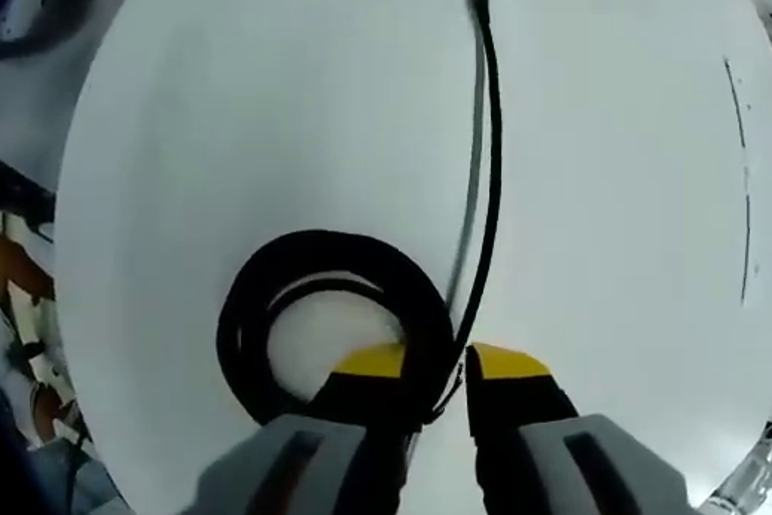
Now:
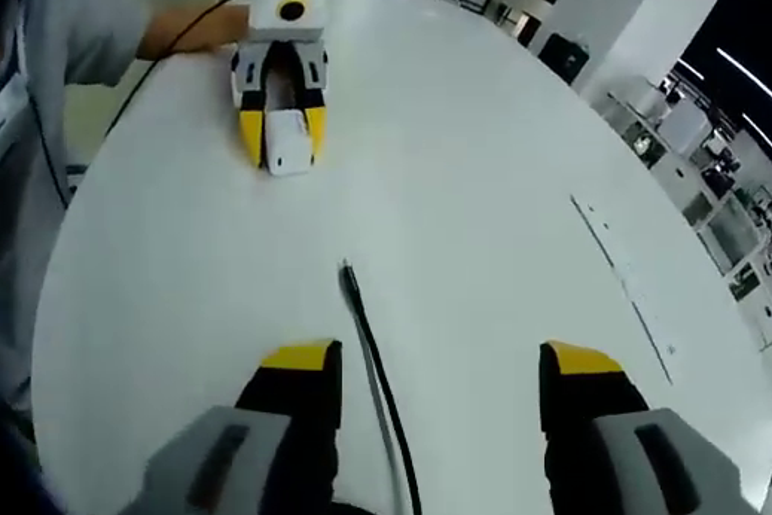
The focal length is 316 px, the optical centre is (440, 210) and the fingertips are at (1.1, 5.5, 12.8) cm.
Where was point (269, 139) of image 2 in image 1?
out of view
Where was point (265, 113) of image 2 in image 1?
out of view
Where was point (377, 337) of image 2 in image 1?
[498, 52]
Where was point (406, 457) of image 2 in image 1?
[493, 204]
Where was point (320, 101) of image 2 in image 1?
out of view
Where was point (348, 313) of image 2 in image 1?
[470, 22]
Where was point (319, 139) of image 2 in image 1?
out of view
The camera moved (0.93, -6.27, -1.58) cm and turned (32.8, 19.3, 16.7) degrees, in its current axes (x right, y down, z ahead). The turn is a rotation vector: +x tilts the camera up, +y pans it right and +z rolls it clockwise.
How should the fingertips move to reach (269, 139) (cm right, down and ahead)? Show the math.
Same point in image 1: out of view, so can't triangulate
Estimated depth ≈ 22.2 cm
Right of the camera ≈ -13.7 cm
Down from the camera ≈ -5.7 cm
Offset = (right, down, depth) - fingertips = (-13.7, -5.7, 22.2) - (1.1, 5.5, 12.8) = (-14.8, -11.2, 9.4) cm
Between the fingers? no
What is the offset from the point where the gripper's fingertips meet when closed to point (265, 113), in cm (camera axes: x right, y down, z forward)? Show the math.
Same point in image 1: out of view, so can't triangulate
Estimated depth ≈ 23.0 cm
Right of the camera ≈ -14.9 cm
Down from the camera ≈ -8.3 cm
Offset = (right, down, depth) - fingertips = (-14.9, -8.3, 23.0) - (1.1, 5.5, 12.8) = (-16.0, -13.8, 10.2) cm
Between the fingers? no
